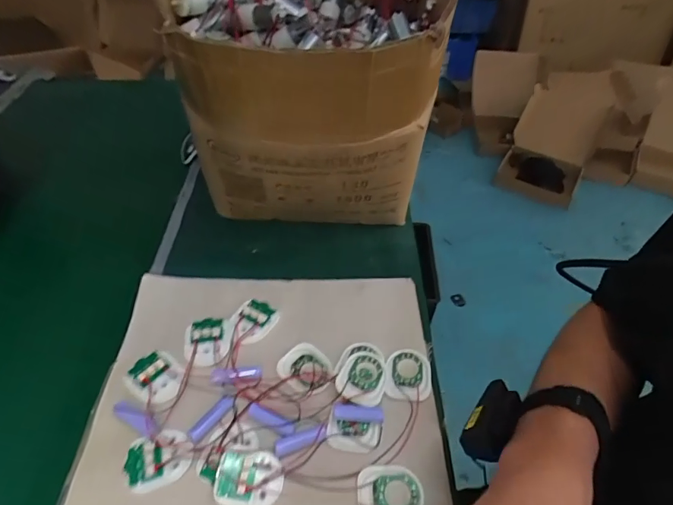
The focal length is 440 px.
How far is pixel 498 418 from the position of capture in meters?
0.360

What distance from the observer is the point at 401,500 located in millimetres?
392

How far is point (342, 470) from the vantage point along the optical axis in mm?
411

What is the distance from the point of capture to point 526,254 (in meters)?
1.732

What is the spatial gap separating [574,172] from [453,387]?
129.7 centimetres

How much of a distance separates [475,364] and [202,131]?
4.360 feet

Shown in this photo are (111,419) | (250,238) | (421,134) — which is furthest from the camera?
(250,238)

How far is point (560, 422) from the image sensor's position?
1.023ft

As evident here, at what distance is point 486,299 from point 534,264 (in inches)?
9.85

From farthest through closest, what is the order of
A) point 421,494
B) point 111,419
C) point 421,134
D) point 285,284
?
point 285,284
point 421,134
point 111,419
point 421,494

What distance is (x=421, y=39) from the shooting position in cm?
39.0

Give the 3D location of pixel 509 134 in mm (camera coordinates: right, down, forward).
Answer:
(907, -622, 2297)

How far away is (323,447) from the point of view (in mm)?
419

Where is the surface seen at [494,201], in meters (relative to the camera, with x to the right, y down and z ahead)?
(0.664, -0.215, 1.850)

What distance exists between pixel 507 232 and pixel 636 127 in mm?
1162

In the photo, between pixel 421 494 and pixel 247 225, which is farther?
pixel 247 225

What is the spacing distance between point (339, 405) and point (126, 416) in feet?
0.668

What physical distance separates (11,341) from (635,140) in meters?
2.588

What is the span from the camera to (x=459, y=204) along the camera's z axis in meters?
1.785

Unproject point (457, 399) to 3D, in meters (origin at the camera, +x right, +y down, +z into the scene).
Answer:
(0.413, 0.502, 1.513)

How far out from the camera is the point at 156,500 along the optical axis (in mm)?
394

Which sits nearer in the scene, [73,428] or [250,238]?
[250,238]
